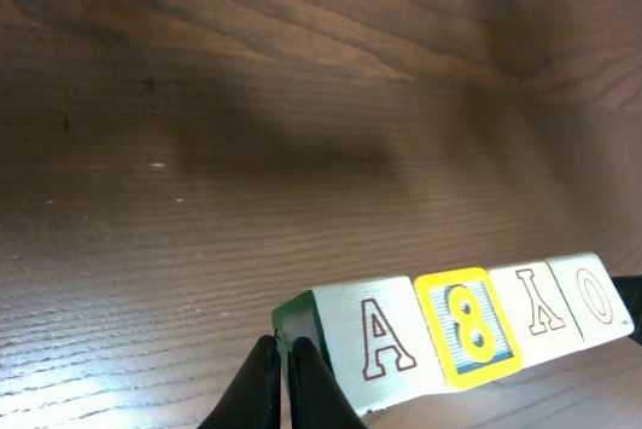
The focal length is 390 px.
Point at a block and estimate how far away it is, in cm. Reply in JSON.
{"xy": [595, 303], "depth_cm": 12.6}
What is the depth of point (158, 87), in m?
0.171
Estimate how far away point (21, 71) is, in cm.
14.7
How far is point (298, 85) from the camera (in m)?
0.206
